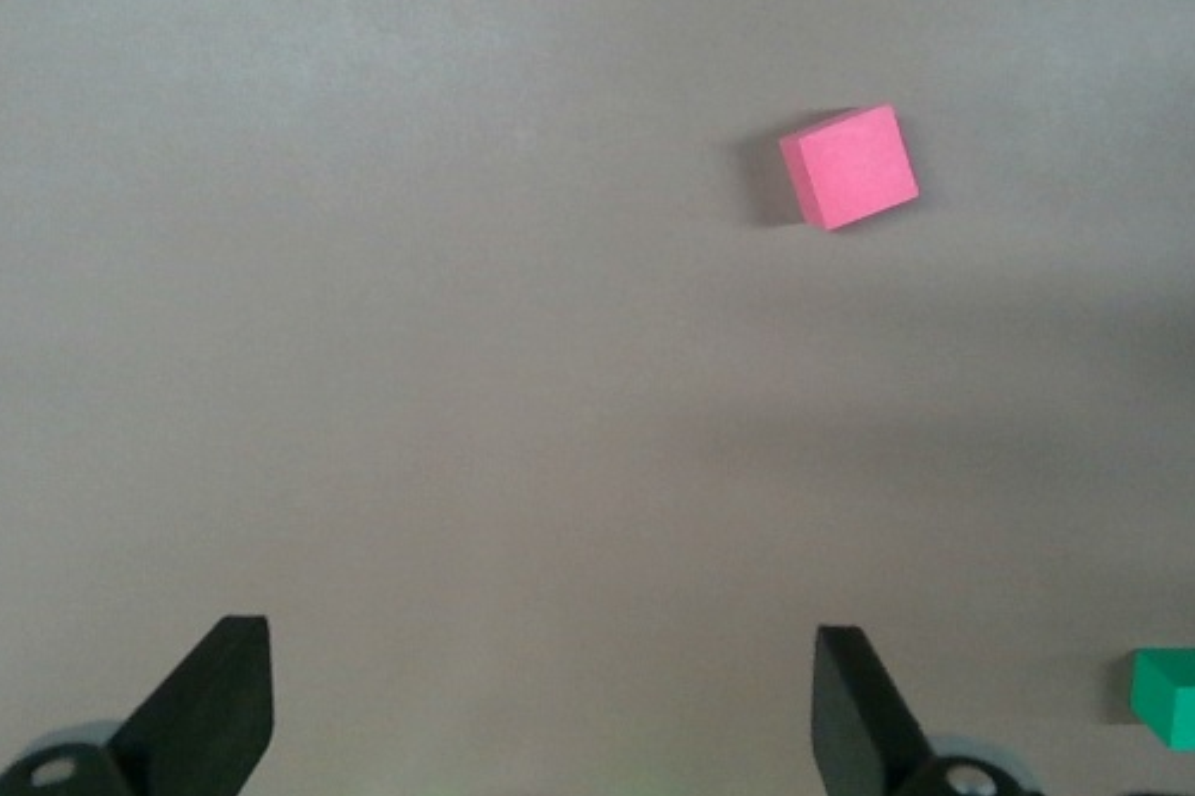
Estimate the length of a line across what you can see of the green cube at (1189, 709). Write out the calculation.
Physical size ≈ 6.9 cm
Opposite edges: (1189, 649), (1189, 749)
Size in pixels = 749 - 649 = 100 px
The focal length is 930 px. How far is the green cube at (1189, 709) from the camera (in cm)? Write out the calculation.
Depth = focal length × physical size / size in pixels = 930 × 6.9 / 100 = 64.2 cm
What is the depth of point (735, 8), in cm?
59.5
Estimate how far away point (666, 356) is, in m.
0.64
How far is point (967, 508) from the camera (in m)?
0.66
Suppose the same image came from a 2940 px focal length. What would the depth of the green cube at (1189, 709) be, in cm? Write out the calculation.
Depth = focal length × physical size / size in pixels = 2940 × 6.9 / 100 = 202.9 cm
